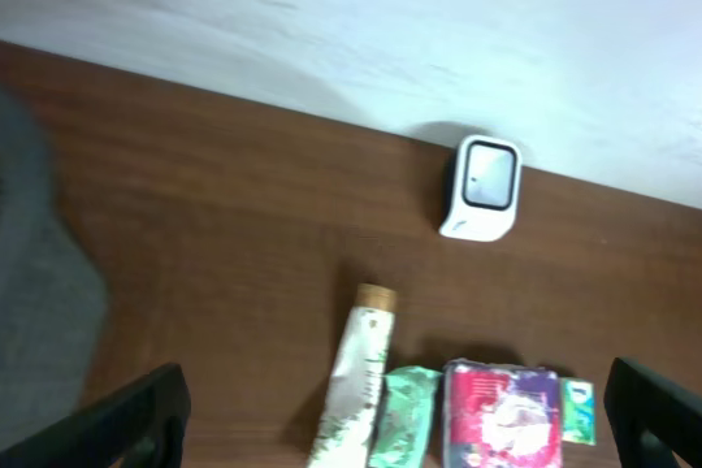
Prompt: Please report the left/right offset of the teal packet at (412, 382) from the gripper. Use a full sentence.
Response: To line the gripper up with the teal packet at (412, 382), it needs to move 1.4 cm to the right.

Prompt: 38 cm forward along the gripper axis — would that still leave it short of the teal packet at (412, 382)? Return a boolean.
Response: false

